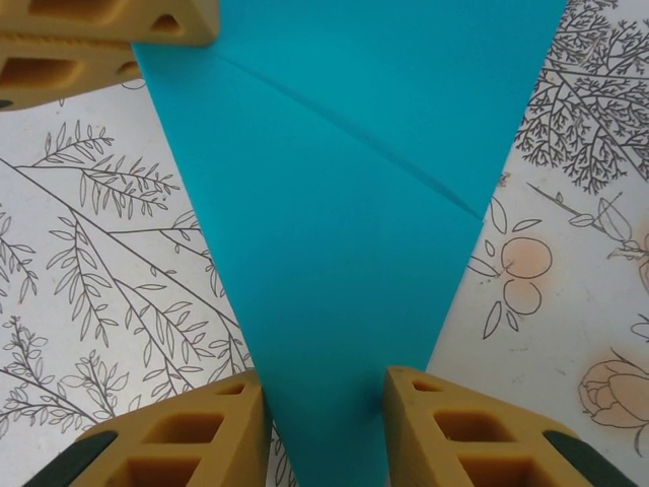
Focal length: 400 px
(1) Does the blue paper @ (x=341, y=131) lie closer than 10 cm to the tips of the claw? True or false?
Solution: true
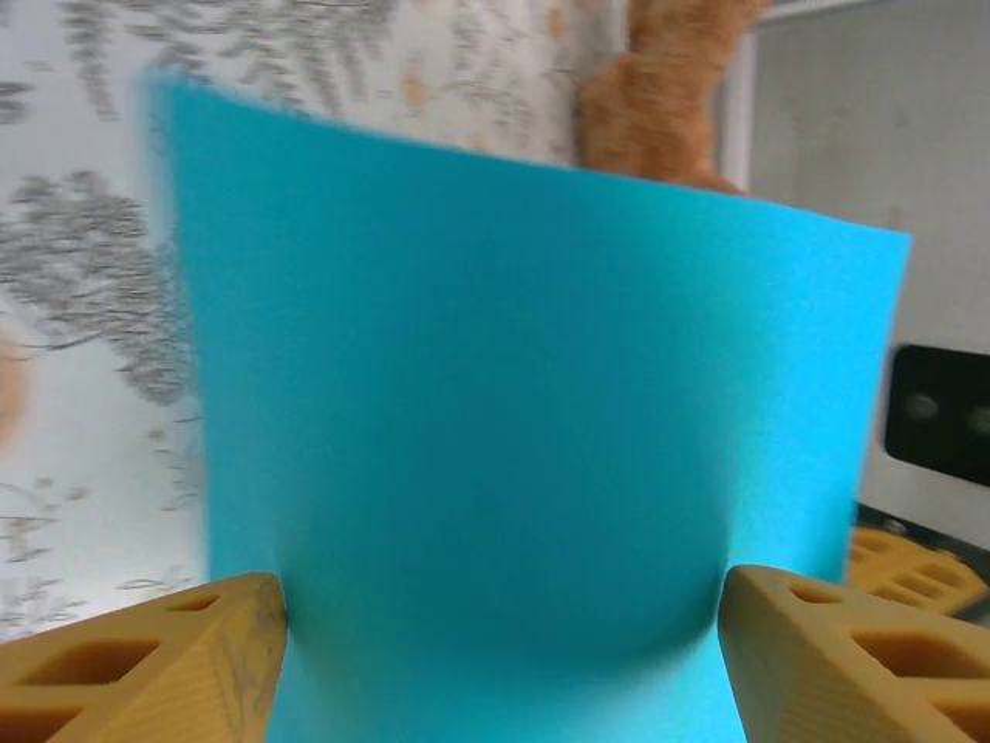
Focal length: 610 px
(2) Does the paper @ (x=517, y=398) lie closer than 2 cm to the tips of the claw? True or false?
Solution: false
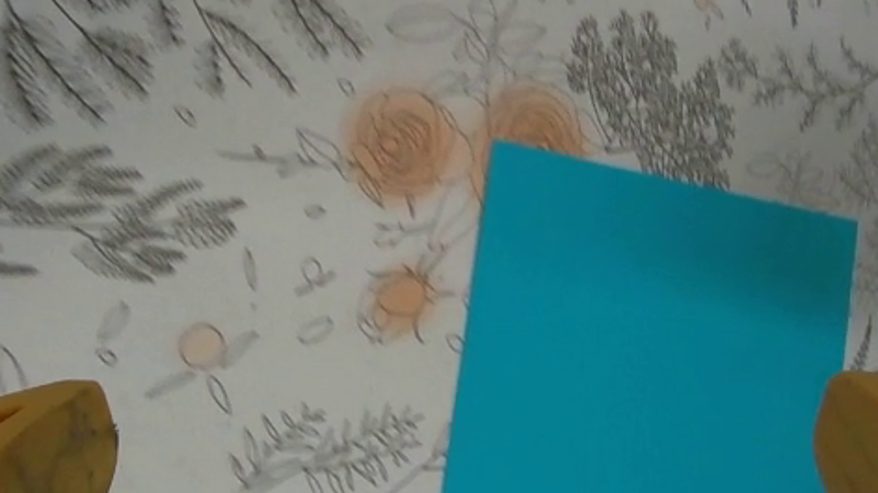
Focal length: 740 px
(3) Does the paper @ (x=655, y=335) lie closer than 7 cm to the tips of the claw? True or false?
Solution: false
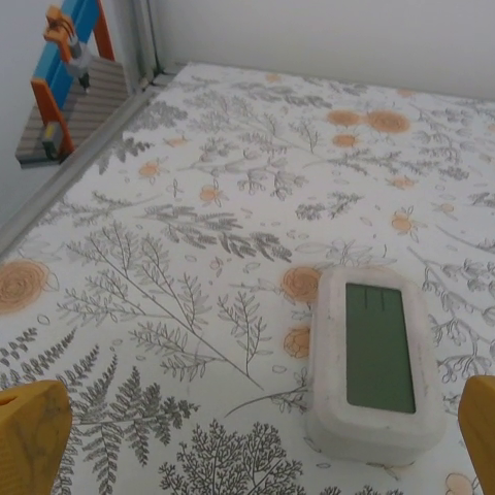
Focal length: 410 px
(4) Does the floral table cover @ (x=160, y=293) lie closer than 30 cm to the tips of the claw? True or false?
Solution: true
